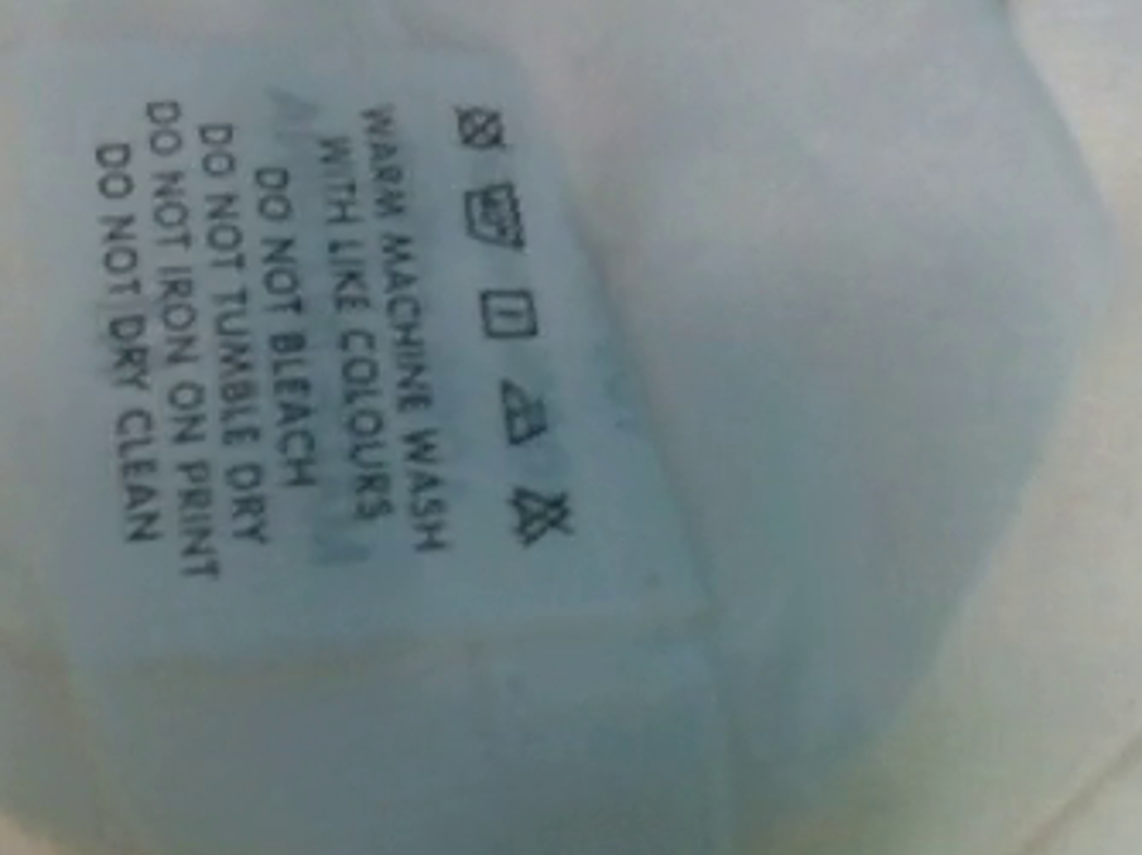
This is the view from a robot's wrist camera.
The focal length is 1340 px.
Q1. Would tapping the printed care label at (347, 418) from the right move it closer to the middle of the image?
A1. no

Q2. Which side of centre, right or left, is the only one the printed care label at (347, 418) is present in?
A2. left

